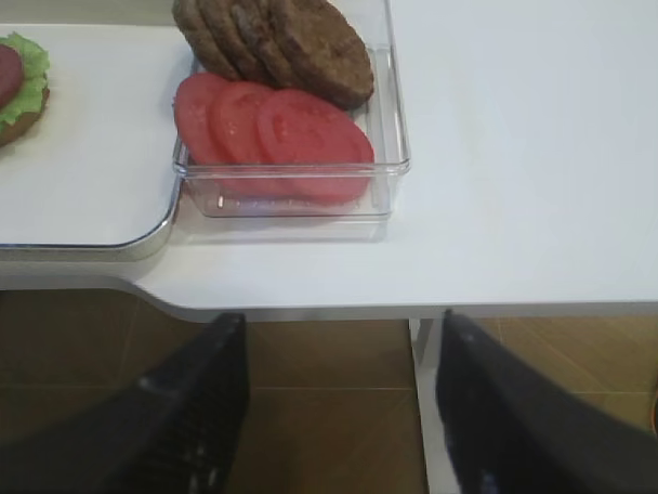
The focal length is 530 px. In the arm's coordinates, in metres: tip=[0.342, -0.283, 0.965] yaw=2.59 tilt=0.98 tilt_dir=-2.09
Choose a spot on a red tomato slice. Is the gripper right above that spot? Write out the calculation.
Red tomato slice: pixel (302, 130)
Where the gripper would land: (356, 481)
Error right in the image ~ -0.031 m
Error up in the image ~ 0.199 m
Image right, in the arm's axes = (cos(yaw), sin(yaw)) = (cos(2.59), sin(2.59)) = (-0.852, 0.524)
Image up, in the arm's axes = (-sin(yaw), cos(yaw)) = (-0.524, -0.852)
Move = error right * image right + error up * image up = -0.031 * (-0.852, 0.524) + 0.199 * (-0.524, -0.852) = (-0.078, -0.186) m
New position = tip + move = (0.342, -0.283) + (-0.078, -0.186) = (0.264, -0.469) m
Length of the move = sqrt((-0.078)**2 + (-0.186)**2) = 0.202 m
Lined up (within 0.02 m)? 0.202 >= 0.02, so no
